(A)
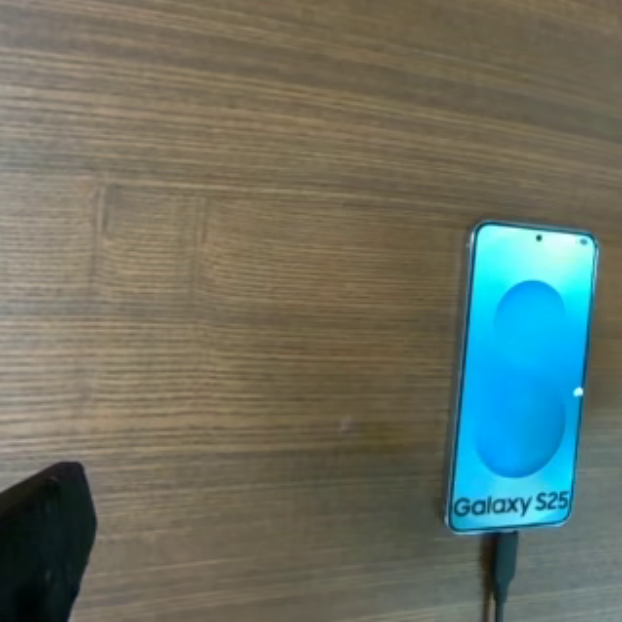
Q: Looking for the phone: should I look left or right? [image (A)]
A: right
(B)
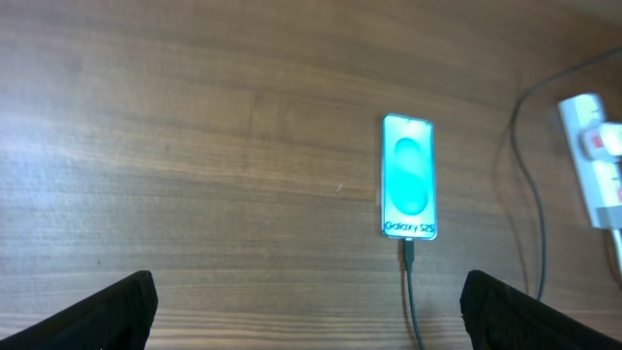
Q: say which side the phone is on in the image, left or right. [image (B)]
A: right
